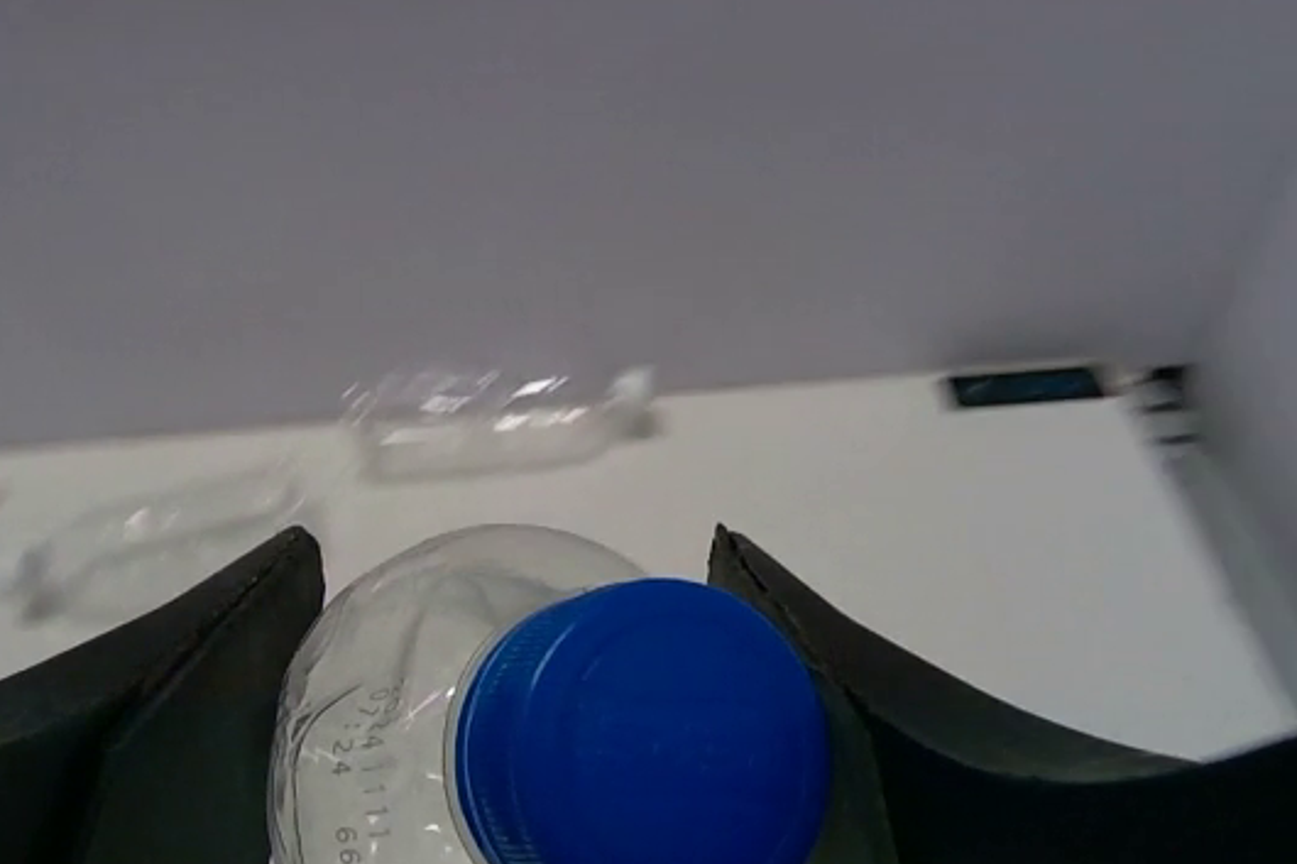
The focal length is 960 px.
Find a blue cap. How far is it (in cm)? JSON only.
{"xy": [639, 764], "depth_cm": 7.9}
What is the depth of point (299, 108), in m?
0.54
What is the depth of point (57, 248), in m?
0.62
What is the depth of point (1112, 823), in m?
0.05
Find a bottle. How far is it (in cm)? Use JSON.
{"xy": [551, 755], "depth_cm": 7.9}
